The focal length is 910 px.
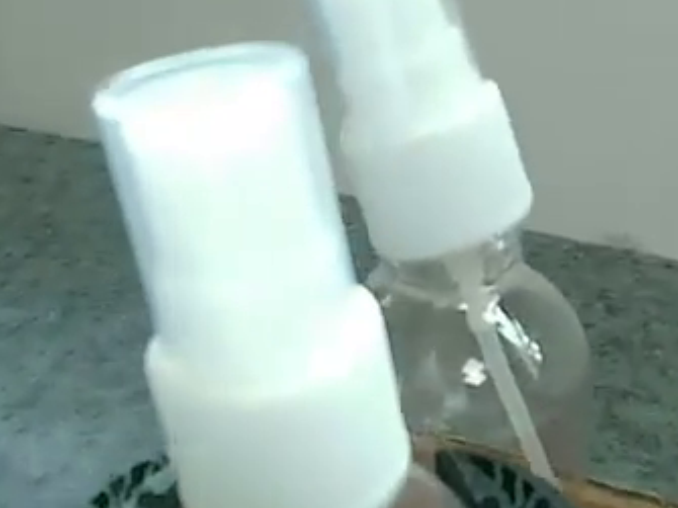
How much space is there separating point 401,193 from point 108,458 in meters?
0.165

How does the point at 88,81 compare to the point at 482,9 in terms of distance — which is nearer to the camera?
the point at 482,9

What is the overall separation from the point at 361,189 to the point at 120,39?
311mm

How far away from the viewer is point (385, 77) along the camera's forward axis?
0.107 m

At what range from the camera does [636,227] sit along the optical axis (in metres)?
0.314

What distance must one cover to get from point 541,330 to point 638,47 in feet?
0.619

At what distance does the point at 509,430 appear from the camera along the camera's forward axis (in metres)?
0.127

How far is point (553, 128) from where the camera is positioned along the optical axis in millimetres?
313

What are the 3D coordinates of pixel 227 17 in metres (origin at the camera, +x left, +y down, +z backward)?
(0.044, -0.093, -0.364)

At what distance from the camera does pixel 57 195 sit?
1.281 ft

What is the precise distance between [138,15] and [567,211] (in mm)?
197

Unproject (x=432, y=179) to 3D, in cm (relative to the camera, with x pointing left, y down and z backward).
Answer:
(-1.1, -0.9, -11.0)

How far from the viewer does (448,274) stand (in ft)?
0.380

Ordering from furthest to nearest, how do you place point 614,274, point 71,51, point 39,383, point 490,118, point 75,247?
point 71,51 → point 75,247 → point 614,274 → point 39,383 → point 490,118

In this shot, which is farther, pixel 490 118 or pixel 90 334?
pixel 90 334

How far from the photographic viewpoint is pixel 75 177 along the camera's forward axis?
1.330 ft

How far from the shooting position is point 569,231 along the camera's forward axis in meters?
0.327
